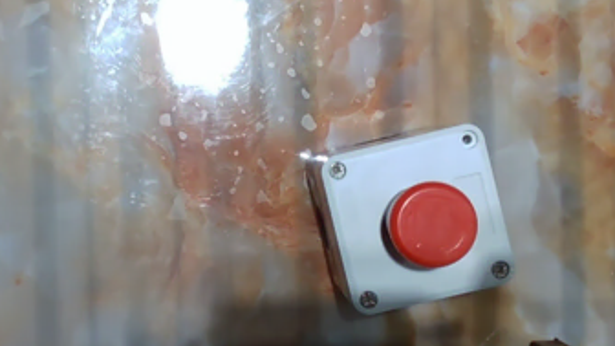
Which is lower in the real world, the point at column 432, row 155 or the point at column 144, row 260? The point at column 144, row 260.
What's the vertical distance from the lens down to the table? 42.9 cm.
